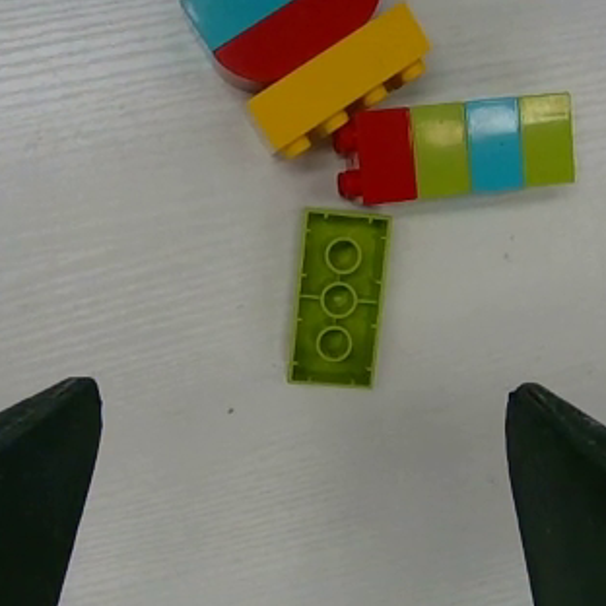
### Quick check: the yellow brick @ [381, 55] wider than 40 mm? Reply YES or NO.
NO

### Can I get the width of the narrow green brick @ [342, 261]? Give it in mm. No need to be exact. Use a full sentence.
The narrow green brick @ [342, 261] is approximately 30 mm in width.

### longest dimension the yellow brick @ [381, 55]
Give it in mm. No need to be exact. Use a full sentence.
The maximum extent of the yellow brick @ [381, 55] is roughly 62 mm.

